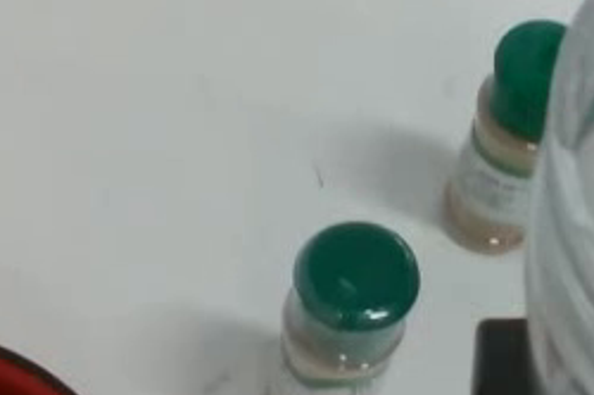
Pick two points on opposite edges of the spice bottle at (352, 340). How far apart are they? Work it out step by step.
Actual size ≈ 3.4 cm
Endpoints: (282, 321), (393, 351)
Apparent size = sqrt((393 - 282)^2 + (351 - 321)^2) = 115 px
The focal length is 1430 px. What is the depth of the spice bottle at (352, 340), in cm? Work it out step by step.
Distance = focal length * actual size / apparent size = 1430 * 3.4 / 115 = 42.3 cm
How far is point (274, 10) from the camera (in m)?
0.58
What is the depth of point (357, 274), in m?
0.42
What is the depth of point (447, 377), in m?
0.52
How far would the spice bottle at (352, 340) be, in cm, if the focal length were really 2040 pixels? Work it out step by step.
Distance = focal length * actual size / apparent size = 2040 * 3.4 / 115 = 60.3 cm
